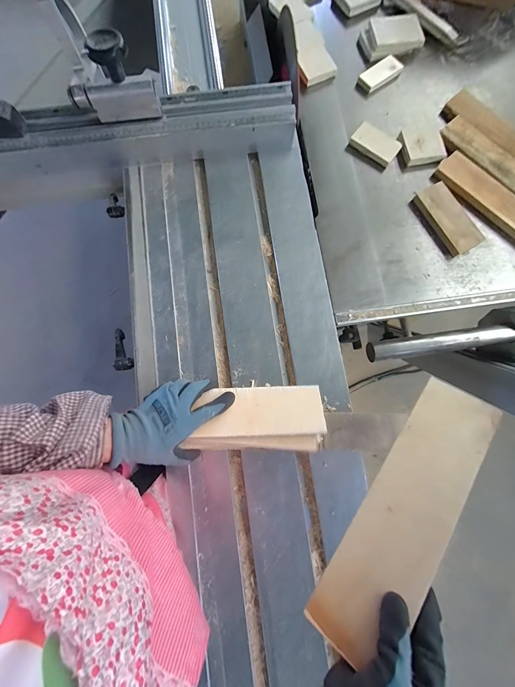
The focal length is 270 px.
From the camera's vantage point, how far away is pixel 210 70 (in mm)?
740

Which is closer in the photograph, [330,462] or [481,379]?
[330,462]

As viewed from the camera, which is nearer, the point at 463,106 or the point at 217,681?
the point at 217,681

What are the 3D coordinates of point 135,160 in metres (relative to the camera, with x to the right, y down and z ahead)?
(-0.234, -0.352, 0.516)

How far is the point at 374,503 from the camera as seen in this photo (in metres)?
0.304

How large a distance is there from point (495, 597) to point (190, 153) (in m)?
1.932

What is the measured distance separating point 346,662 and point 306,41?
3.239ft

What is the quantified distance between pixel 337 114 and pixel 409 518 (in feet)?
2.382

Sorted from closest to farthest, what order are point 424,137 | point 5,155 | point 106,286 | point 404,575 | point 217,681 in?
point 404,575, point 217,681, point 5,155, point 424,137, point 106,286

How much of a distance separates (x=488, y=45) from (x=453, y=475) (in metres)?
0.900

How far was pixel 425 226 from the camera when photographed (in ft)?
1.667

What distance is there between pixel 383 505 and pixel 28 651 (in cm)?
30.9

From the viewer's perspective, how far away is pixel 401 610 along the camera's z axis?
24.6 cm

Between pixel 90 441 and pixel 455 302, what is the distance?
0.598m

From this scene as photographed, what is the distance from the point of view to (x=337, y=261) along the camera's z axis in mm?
496

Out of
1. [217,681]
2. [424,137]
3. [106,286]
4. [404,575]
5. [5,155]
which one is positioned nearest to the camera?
[404,575]

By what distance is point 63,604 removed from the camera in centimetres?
15.2

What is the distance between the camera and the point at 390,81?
0.574 metres

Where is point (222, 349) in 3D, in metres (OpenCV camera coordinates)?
(-0.062, 0.010, 0.477)

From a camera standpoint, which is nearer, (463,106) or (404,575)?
(404,575)

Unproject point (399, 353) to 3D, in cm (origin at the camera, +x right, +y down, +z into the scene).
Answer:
(27.0, 2.0, 50.9)

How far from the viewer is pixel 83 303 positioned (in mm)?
1341

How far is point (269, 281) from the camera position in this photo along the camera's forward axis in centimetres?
49.7
